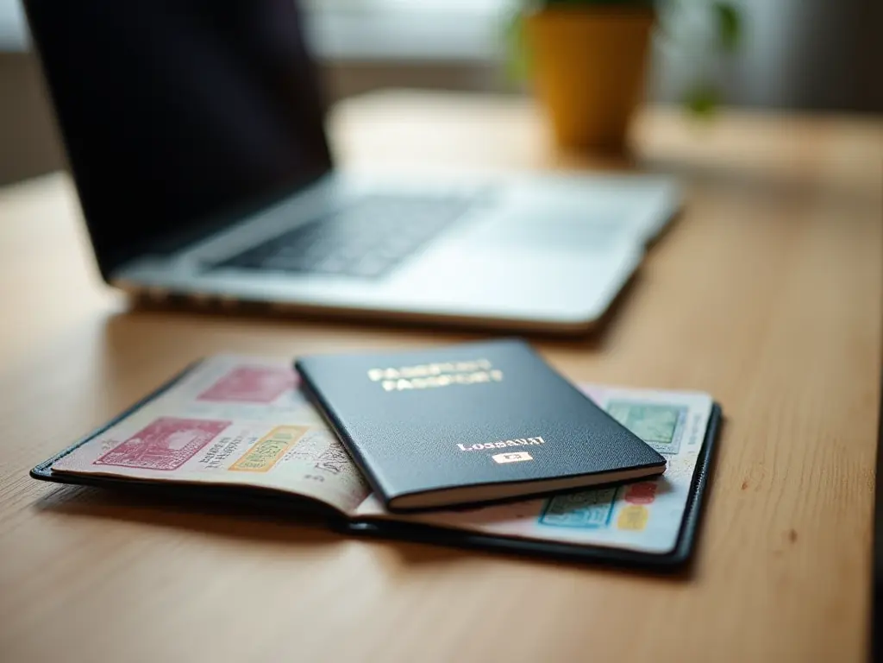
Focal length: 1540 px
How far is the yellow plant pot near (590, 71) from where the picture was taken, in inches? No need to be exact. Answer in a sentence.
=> The camera sees the yellow plant pot near (590, 71) at a depth of 37 inches.
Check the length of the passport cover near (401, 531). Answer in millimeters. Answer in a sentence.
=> In the real world, the longest dimension of the passport cover near (401, 531) is about 188 millimeters.
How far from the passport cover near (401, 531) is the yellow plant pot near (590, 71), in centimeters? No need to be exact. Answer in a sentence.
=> The distance of the yellow plant pot near (590, 71) from the passport cover near (401, 531) is about 57 centimeters.
